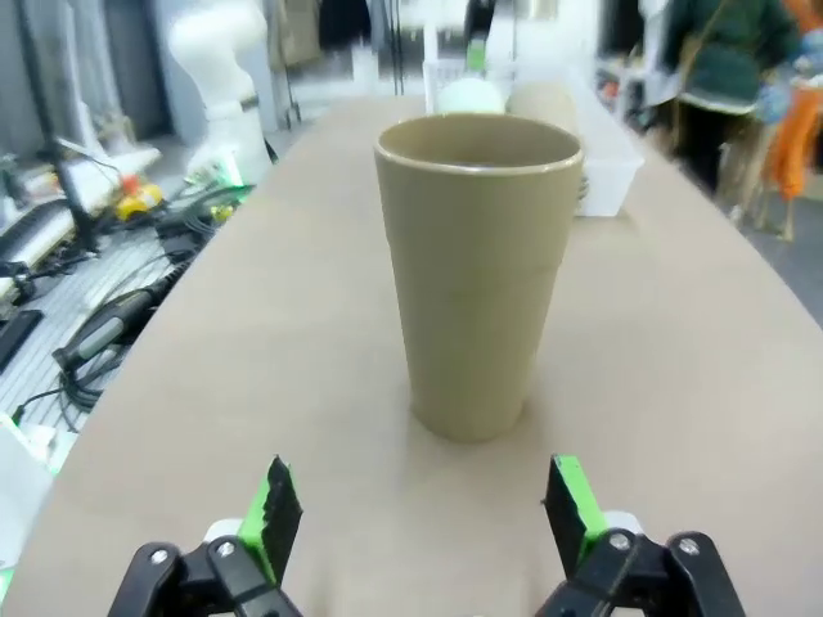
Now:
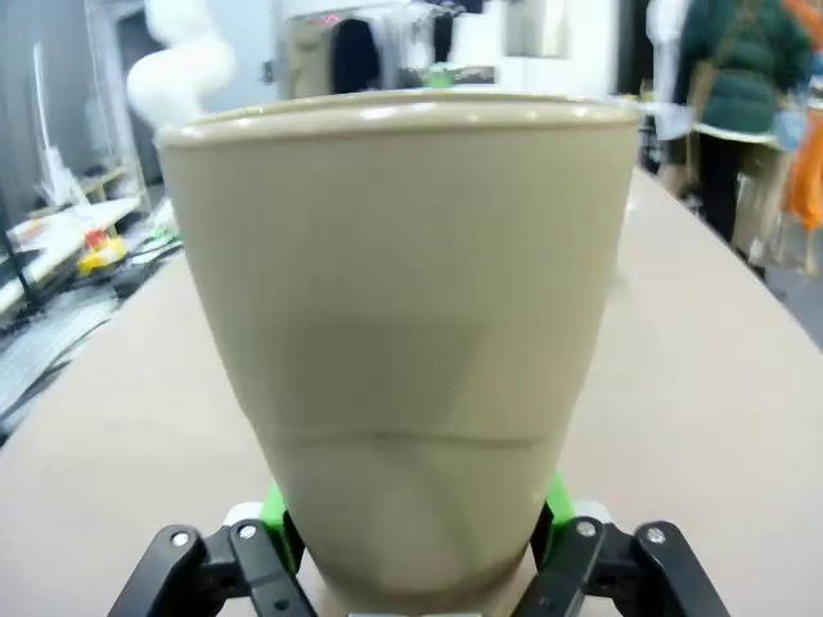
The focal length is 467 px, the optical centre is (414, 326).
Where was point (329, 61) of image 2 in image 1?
[322, 17]
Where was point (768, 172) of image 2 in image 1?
[751, 142]
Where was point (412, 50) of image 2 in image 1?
[403, 9]
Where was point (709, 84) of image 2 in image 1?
[694, 57]
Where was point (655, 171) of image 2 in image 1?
[643, 133]
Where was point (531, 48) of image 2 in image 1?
[522, 10]
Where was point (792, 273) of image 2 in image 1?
[771, 238]
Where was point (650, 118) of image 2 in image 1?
[637, 84]
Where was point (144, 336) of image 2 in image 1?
[252, 254]
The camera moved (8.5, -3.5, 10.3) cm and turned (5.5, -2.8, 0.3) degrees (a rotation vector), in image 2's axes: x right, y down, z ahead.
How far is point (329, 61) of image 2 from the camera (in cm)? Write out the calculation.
In image 1: (322, 17)
Lens distortion: too large to triangulate
Estimated depth ≈ 336.3 cm
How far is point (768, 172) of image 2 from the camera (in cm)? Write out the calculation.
In image 1: (751, 142)
Lens distortion: too large to triangulate
Estimated depth ≈ 157.1 cm
